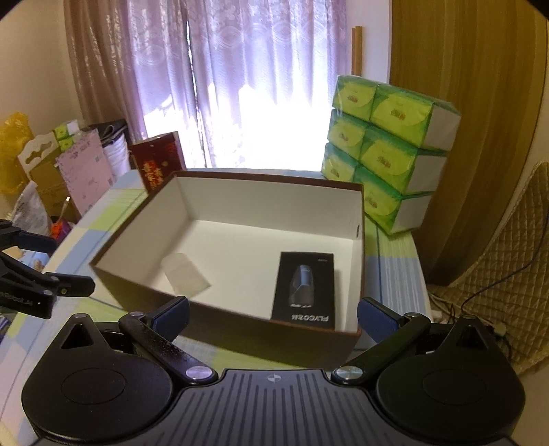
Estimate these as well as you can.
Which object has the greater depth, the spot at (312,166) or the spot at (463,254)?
The spot at (312,166).
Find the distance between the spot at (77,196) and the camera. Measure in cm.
The camera is 100.4 centimeters from the spot at (77,196).
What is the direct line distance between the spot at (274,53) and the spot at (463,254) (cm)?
Around 127.8 centimeters.
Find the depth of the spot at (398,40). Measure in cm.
Roughly 37.9 centimeters from the viewpoint.
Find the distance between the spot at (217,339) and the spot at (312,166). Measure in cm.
approx 136.5 centimeters
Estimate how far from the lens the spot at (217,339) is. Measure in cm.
It's 29.7 centimeters away.
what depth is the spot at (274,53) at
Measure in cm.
I'd say 108.9 centimeters.
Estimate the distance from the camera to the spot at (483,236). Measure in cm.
The camera is 67.4 centimeters from the spot at (483,236).
